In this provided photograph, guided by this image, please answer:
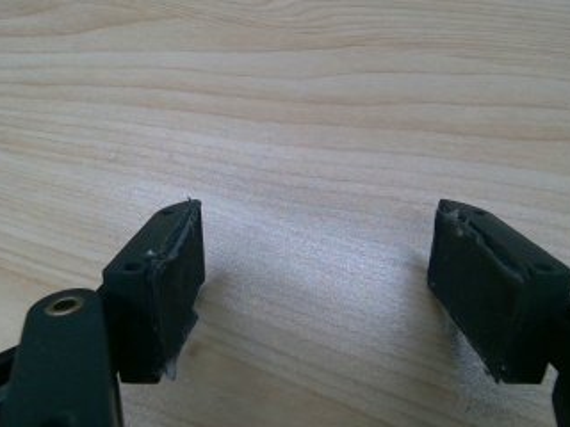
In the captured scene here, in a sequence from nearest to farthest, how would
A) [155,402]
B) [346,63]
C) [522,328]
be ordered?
1. [522,328]
2. [155,402]
3. [346,63]

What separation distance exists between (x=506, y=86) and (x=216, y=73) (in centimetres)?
10.5

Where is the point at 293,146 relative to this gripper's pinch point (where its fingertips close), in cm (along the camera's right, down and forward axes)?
(-0.6, -3.0, 1.4)

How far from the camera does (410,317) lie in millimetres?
99

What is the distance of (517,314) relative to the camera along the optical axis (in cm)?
6.4

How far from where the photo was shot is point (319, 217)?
11.4cm

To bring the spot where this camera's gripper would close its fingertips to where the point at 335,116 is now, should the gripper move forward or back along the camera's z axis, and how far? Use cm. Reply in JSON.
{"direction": "forward", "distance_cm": 2.0}

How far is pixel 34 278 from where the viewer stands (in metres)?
0.108

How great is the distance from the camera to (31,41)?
0.160 m

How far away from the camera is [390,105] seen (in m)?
0.134

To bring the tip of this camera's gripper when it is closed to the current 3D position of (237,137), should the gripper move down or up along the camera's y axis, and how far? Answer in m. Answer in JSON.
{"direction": "up", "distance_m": 0.034}

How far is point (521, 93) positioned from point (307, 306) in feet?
0.349

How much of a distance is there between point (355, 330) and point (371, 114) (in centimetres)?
7.3

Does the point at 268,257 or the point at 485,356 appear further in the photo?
the point at 268,257

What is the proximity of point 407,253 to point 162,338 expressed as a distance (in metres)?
0.069

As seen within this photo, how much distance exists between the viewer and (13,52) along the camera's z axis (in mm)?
157

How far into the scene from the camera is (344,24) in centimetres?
15.6

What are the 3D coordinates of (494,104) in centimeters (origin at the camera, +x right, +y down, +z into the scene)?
(7.2, -3.8, 13.2)

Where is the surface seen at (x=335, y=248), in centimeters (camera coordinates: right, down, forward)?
(1.4, 1.0, 10.9)

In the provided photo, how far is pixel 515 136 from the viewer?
0.411ft

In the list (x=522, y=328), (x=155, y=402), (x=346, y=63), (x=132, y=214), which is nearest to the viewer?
(x=522, y=328)

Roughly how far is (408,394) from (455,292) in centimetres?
2.8

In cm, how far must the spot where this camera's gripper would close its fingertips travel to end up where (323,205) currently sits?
1.2

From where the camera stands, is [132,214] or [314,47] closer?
[132,214]

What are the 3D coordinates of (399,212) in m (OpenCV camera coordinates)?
(0.034, 0.000, 0.114)

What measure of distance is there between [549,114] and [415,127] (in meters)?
0.046

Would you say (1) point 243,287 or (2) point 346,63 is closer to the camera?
(1) point 243,287
